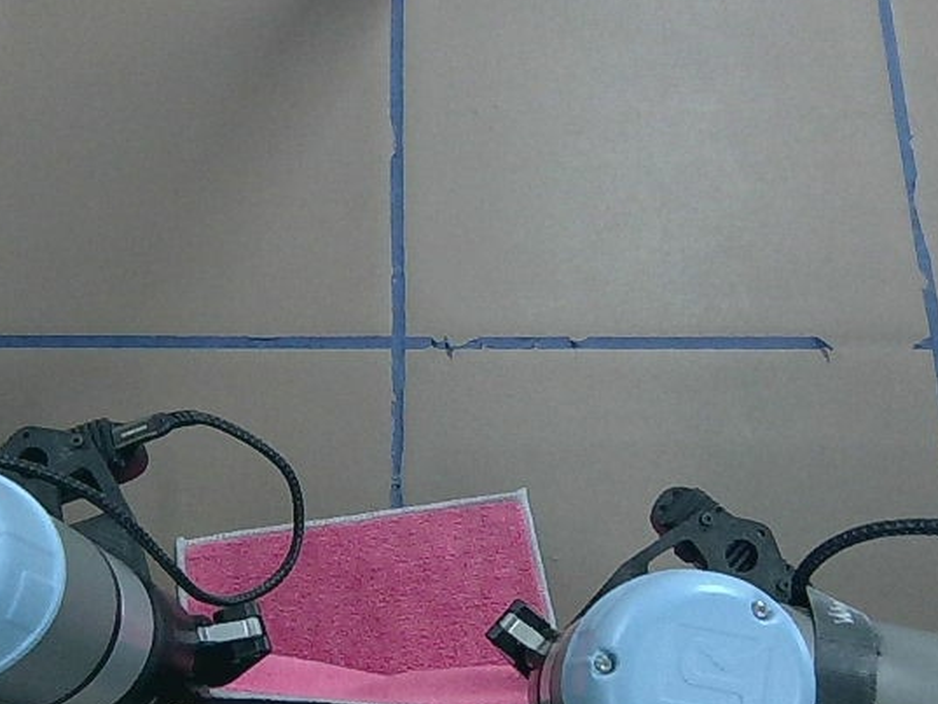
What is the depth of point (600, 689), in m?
0.40
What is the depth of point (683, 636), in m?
0.39
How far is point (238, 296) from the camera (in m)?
0.91
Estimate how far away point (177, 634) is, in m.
0.54
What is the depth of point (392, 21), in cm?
100.0
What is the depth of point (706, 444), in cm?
86.7
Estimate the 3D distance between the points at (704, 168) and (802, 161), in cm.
7.8
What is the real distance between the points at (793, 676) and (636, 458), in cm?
48.2
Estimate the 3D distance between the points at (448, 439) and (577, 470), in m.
0.09
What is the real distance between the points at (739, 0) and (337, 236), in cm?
40.1
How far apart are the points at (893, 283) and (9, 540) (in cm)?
74.5
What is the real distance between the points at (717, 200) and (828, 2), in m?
0.22
